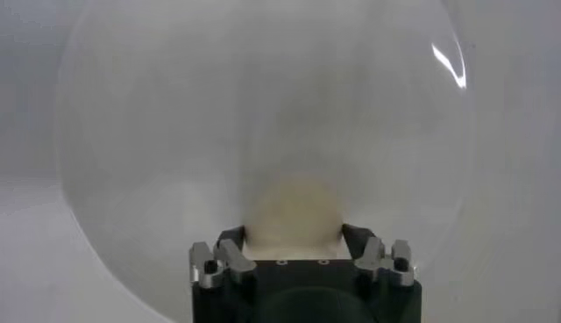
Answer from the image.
- What's the depth of the point at <429, 96> in this frame (inches)? Leave out the unit.
= 9.8
- the depth at the point at <94, 193> (inches)? Leave out the unit.
= 7.9
- How far is the point at <145, 57> from where the picture was taken (inches)? Leave out the unit.
= 7.7
